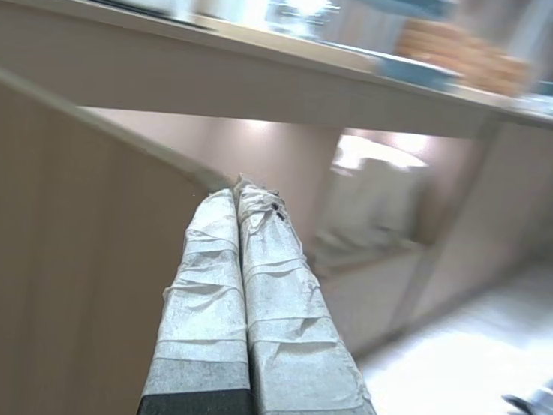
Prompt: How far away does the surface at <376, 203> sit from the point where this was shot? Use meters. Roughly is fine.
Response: 1.38

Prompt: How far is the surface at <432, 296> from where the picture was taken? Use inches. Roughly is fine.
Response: 74

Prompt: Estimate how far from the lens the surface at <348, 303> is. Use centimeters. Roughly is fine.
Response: 134

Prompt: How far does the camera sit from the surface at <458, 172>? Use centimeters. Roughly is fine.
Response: 155

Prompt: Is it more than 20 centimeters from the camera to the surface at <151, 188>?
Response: No

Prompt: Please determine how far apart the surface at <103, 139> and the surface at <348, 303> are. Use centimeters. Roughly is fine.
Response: 124

